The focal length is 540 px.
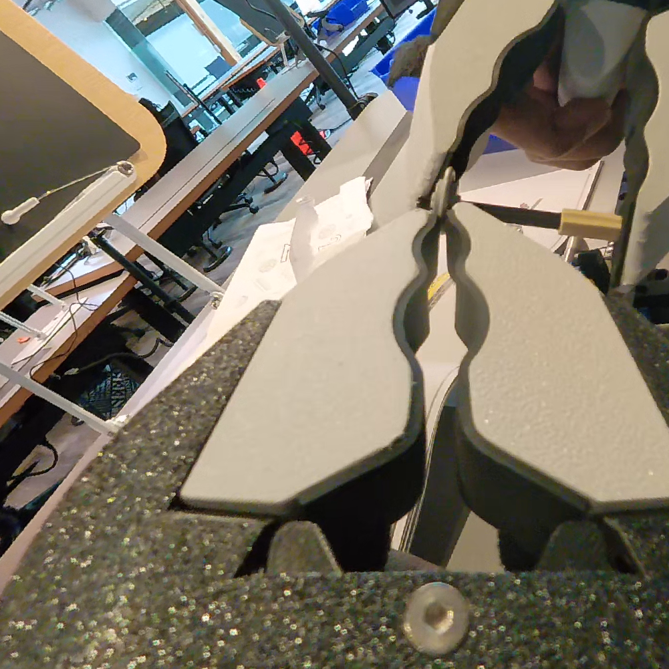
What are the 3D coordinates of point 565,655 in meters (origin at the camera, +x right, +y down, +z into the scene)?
(0.021, 0.027, 0.049)

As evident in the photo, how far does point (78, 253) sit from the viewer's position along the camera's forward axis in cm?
211.4

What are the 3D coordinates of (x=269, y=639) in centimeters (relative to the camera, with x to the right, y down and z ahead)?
(-0.5, 2.6, 5.5)

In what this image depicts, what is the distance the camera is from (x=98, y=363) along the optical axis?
5.443ft

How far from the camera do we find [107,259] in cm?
188.5

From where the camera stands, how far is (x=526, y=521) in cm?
7.1

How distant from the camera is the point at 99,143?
1.639ft

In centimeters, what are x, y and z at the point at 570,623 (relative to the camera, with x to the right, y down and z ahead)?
(2.2, 2.6, 5.1)

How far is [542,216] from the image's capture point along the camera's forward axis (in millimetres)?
138

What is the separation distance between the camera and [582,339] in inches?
3.18

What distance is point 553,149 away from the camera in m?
0.194

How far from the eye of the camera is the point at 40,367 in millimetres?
1559
